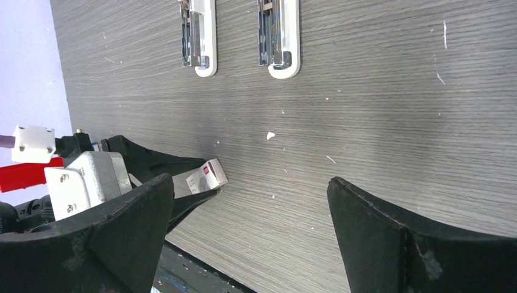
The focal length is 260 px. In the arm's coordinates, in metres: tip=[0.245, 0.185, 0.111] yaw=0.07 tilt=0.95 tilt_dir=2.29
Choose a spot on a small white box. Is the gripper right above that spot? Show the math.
Small white box: at (207, 179)
Where the gripper would land: (326, 155)
Offset right in the picture ≈ -0.145 m
Offset up in the picture ≈ -0.046 m
Picture right, in the arm's axes = (cos(yaw), sin(yaw)) = (cos(0.07), sin(0.07)) = (0.998, 0.070)
Picture up, in the arm's axes = (-sin(yaw), cos(yaw)) = (-0.070, 0.998)
Move = offset right * picture right + offset up * picture up = -0.145 * (0.998, 0.070) + (-0.046) * (-0.070, 0.998) = (-0.141, -0.056) m
Goal = tip + move = (0.245, 0.185) + (-0.141, -0.056) = (0.104, 0.129) m
Distance to move = sqrt((-0.141)^2 + (-0.056)^2) = 0.152 m
Lined up (within 0.02 m)? 0.152 >= 0.02, so no
